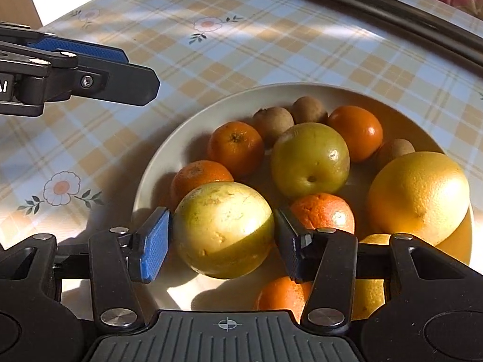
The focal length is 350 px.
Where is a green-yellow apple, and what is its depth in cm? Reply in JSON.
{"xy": [309, 160], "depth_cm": 18.1}
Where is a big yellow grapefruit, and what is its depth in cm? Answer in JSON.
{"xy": [419, 190], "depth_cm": 15.2}
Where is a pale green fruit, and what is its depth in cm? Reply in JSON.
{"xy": [222, 229], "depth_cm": 12.3}
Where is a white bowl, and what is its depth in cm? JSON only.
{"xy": [164, 160], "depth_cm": 21.5}
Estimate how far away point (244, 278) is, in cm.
17.9
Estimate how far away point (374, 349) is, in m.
0.045
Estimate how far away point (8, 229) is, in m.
0.214
